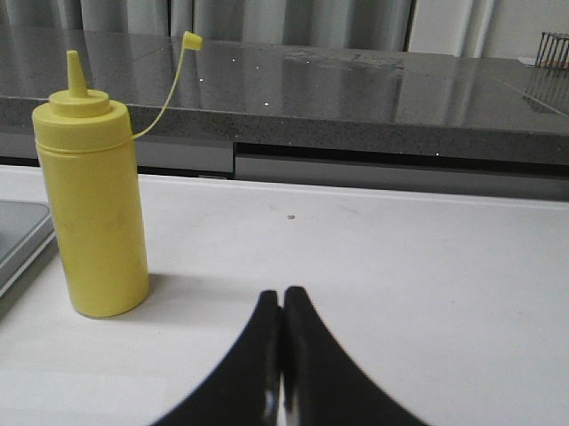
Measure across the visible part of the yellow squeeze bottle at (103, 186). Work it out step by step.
Physical span ≈ 19.8 cm
Opposite edges: (73, 51), (131, 309)
Span in the image = √((131 − 73)² + (309 − 51)²) = 264 px
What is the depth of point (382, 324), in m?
0.36
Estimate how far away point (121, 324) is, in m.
0.34
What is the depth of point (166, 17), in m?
1.10
